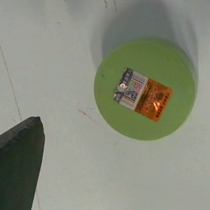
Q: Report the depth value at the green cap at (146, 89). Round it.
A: approximately 7 inches
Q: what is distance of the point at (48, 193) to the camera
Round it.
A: approximately 9 inches
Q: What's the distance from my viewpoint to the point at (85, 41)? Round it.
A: approximately 7 inches
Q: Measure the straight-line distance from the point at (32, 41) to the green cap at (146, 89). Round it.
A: approximately 3 inches
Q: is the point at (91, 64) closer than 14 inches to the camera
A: yes
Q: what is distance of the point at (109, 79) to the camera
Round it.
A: approximately 7 inches
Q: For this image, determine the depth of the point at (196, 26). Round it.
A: approximately 7 inches
